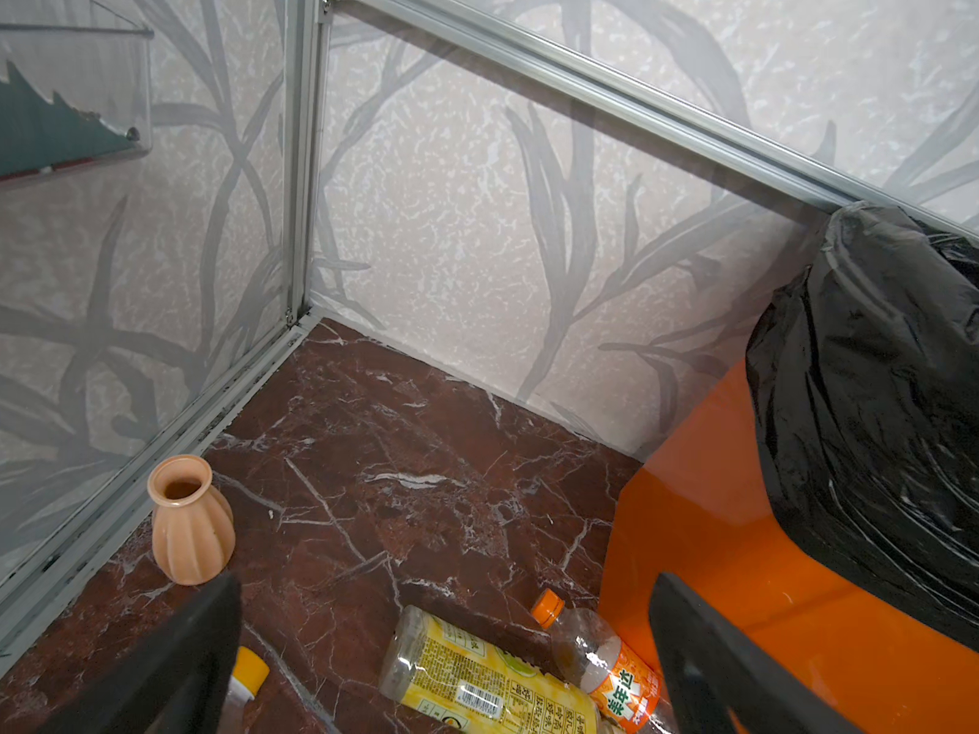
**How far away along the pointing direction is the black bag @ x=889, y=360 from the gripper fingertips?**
Approximately 14.2 cm.

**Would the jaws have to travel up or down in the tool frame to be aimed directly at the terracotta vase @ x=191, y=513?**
Move the gripper down.

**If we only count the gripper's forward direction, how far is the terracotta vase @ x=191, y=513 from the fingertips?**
About 16.2 cm along the axis.

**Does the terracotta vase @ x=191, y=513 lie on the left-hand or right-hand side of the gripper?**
Pretty sure it's left.

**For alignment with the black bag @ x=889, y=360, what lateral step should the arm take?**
Should be 25.1 cm right.

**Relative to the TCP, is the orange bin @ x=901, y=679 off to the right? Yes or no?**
Yes

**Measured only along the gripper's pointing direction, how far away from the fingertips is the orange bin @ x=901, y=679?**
About 8.5 cm along the axis.

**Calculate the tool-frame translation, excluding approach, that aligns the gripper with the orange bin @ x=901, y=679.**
Shift 29.2 cm right and 19.5 cm down.

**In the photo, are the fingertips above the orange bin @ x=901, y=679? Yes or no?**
Yes.

